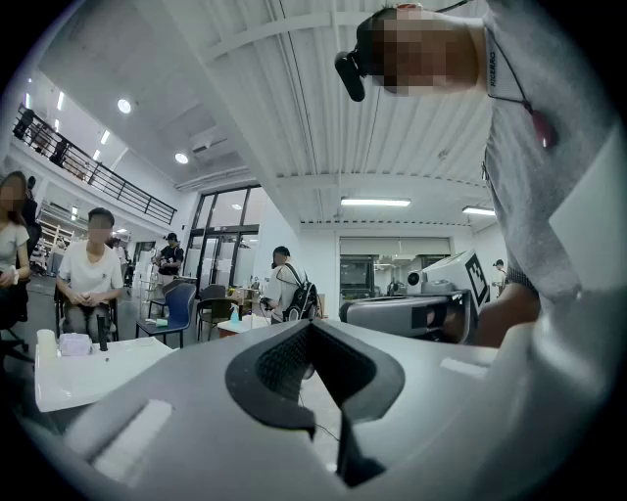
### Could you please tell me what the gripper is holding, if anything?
The gripper doesn't appear to be holding anything.

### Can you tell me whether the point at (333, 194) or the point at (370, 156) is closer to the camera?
Out of the point at (333, 194) and the point at (370, 156), closest to the camera is the point at (370, 156).

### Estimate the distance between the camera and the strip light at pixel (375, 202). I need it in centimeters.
Seen from the camera, the strip light at pixel (375, 202) lies at a depth of 231 centimeters.

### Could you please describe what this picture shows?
A fisheye view from a gripper shows a bright, high-ceilinged indoor space with a person leaning in close on the right, other people sitting and standing in the background, and a white table and chairs on the left.

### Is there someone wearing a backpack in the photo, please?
Yes, in the background.

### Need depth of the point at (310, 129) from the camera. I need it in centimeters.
The camera is separated from the point at (310, 129) by 150 centimeters.

